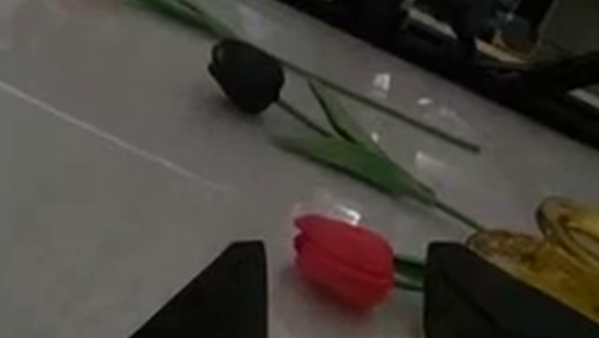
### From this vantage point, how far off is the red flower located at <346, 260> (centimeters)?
36.9

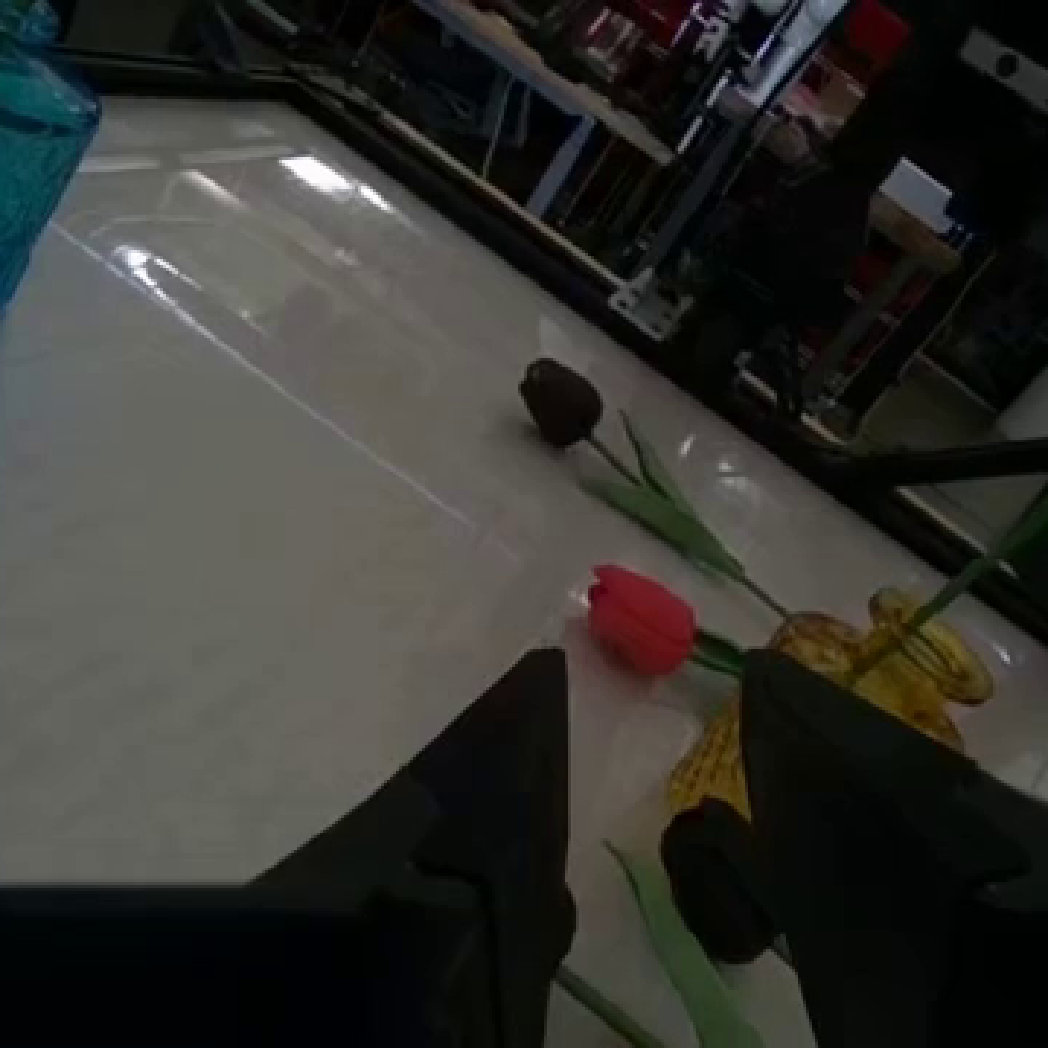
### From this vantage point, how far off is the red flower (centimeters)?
36.7

